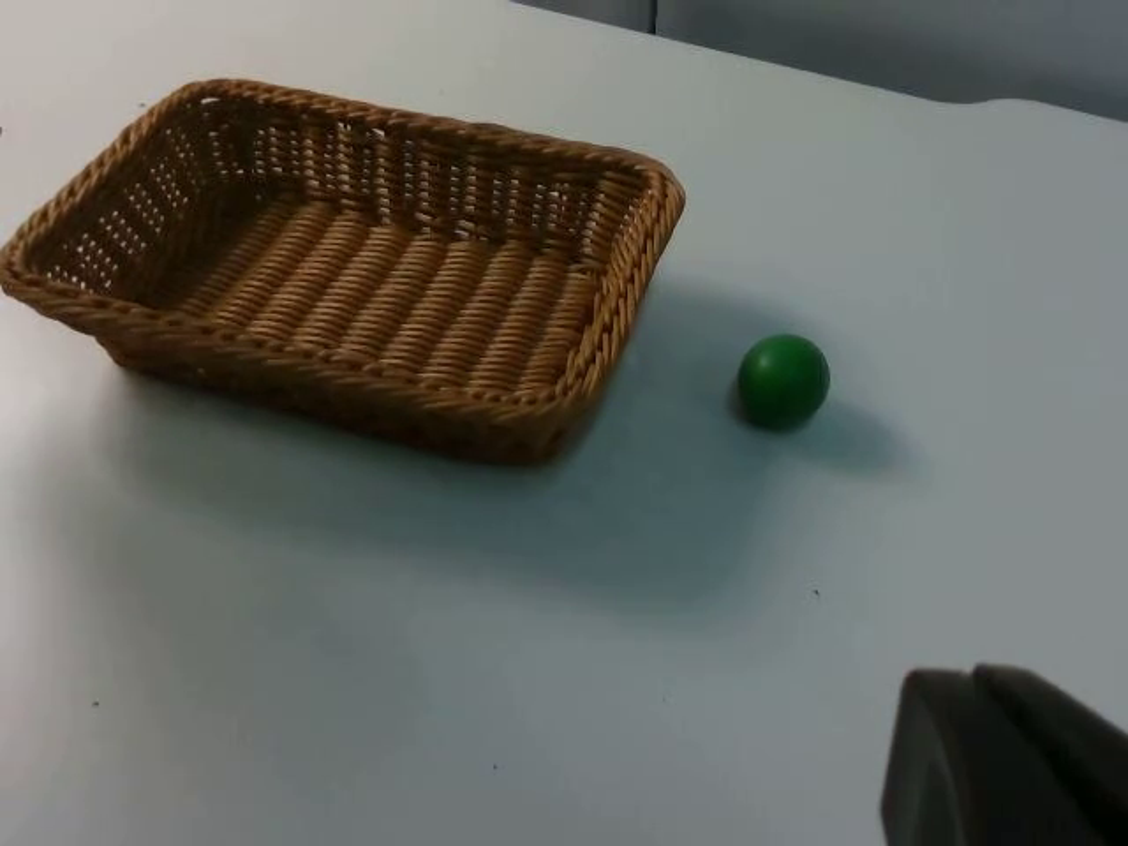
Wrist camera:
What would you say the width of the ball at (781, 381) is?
Close to 4.3 centimeters.
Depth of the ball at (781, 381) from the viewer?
About 49.2 centimeters from the camera.
